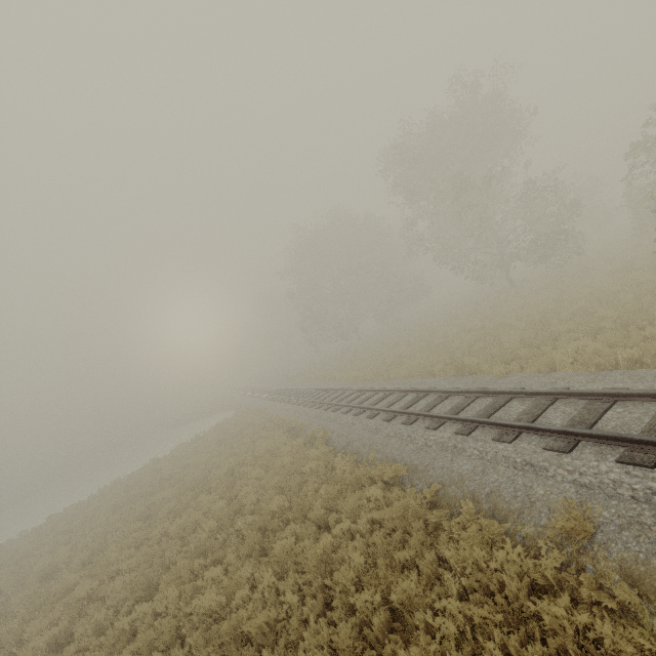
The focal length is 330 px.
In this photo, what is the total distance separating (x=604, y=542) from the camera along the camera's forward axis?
14.7 feet

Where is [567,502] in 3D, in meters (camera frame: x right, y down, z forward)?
(3.85, 2.81, 5.27)

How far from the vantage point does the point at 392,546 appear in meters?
6.25

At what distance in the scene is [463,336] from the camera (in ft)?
62.9

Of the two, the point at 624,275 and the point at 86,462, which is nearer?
the point at 624,275

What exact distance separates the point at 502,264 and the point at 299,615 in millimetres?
29329

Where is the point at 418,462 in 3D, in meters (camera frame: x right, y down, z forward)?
(2.36, 3.50, 8.52)

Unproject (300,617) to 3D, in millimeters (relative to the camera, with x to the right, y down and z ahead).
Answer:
(-480, 5121, 5801)

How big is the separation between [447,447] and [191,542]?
8.58 m

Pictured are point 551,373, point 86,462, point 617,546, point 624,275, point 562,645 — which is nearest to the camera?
point 562,645

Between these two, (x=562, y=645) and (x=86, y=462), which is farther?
(x=86, y=462)

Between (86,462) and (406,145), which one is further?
(86,462)

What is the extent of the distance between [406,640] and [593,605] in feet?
8.52

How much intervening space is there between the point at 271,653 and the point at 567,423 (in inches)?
272

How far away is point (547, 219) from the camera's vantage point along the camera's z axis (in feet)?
89.3

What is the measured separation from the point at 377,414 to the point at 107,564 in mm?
11076

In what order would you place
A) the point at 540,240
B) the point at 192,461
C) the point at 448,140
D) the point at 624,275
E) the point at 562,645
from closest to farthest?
the point at 562,645, the point at 624,275, the point at 192,461, the point at 540,240, the point at 448,140

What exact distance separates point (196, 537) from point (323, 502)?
493cm

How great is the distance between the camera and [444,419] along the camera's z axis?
961 centimetres
